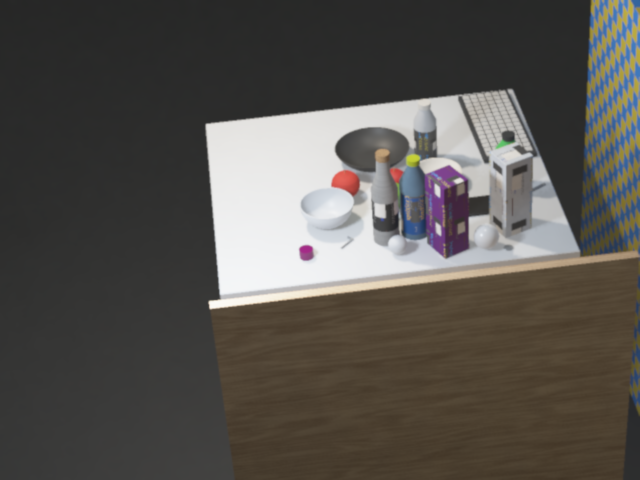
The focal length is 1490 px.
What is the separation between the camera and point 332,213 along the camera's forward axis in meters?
3.43

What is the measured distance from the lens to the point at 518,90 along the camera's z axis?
5.01 m

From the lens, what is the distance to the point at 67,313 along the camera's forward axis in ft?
13.81

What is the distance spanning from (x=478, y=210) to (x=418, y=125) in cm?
26.5

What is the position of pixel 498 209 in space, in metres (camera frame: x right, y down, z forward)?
(0.397, -0.068, 3.303)

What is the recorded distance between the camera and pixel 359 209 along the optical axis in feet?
11.31

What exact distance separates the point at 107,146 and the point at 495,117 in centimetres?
166.4

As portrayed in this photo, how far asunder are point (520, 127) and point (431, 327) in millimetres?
954

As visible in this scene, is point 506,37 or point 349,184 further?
point 506,37

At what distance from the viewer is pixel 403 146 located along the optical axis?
359.9 centimetres

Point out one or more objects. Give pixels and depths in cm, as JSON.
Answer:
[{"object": "ball", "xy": [397, 244], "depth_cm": 327.0}, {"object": "bottle", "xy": [384, 201], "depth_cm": 325.1}]

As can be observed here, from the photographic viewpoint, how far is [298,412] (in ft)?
9.66

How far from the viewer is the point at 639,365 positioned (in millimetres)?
3667

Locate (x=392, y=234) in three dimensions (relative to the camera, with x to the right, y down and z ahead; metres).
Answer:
(0.162, -0.012, 3.308)

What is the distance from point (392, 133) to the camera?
3.63 metres

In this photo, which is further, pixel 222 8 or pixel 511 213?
pixel 222 8

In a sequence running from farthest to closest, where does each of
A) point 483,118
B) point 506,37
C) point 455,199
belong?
point 506,37 → point 483,118 → point 455,199

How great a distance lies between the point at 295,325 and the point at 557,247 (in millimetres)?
751
